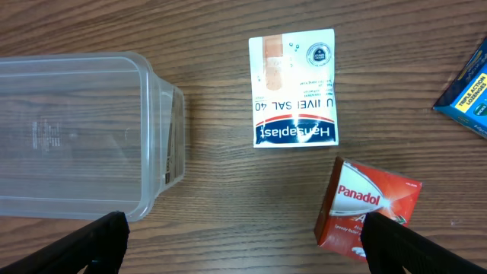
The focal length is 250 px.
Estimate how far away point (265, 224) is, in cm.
27.4
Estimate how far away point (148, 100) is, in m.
0.192
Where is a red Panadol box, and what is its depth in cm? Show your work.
Location: (367, 189)
Edges: (352, 257), (379, 170)
Apparent span = sqrt((379 - 352)**2 + (257 - 170)**2) = 91 px
Actual span ~ 8.6 cm
Distance from the camera = focal length * actual span / apparent span = 250 * 8.6 / 91 = 23.6 cm
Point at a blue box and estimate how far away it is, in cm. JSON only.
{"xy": [462, 102], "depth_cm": 21.1}
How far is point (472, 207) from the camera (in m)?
0.239
